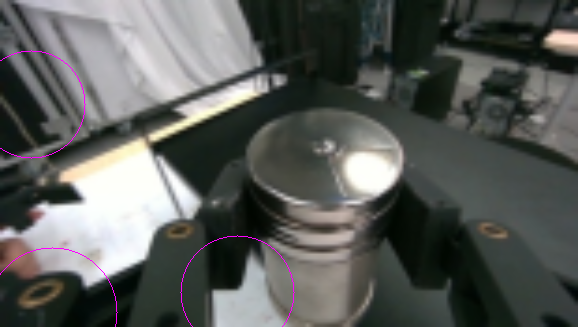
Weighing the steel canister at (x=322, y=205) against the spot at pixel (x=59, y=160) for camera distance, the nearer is the steel canister at (x=322, y=205).
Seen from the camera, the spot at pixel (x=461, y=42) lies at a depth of 2612 mm.
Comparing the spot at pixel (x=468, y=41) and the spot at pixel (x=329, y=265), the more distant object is the spot at pixel (x=468, y=41).
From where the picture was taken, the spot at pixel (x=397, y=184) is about 73 mm away.
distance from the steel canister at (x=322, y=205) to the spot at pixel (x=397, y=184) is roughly 21 mm
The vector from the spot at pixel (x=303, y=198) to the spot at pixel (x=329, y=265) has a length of 21 mm.
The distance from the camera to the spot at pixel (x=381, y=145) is 81 mm.
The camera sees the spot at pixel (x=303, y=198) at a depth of 67 mm.
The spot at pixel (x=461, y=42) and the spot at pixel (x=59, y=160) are 3155 mm apart.
